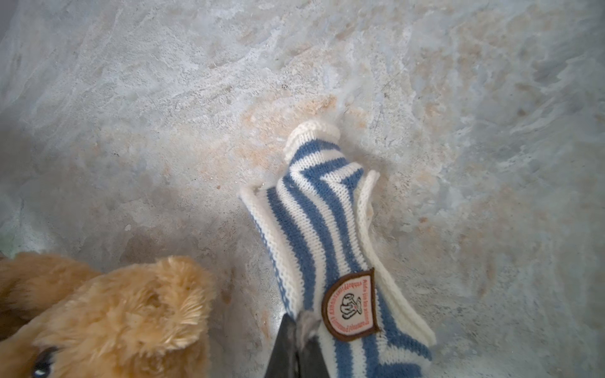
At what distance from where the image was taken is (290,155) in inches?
6.92

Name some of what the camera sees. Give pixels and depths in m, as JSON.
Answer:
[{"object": "shirt", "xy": [324, 229], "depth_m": 0.127}]

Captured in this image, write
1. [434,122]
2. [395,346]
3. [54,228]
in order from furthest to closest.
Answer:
[54,228], [434,122], [395,346]

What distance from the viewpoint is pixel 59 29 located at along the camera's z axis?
311 mm

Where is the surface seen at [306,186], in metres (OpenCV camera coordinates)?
(0.010, -0.010, 0.140)

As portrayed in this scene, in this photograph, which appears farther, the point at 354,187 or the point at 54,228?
the point at 54,228

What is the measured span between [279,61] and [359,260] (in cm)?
18.3

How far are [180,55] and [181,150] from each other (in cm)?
10.5

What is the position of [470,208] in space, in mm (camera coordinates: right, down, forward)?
(126, 3, 149)

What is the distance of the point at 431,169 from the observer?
15.8 cm

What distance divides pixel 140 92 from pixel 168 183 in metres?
0.116

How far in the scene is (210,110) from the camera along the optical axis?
0.721 feet

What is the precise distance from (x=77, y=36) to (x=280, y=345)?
1.488ft

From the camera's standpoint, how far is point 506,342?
0.445ft

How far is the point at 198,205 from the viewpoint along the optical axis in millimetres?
211

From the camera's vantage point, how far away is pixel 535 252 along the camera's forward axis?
0.448ft

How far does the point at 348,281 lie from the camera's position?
4.70 inches

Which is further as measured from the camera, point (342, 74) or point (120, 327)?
point (342, 74)
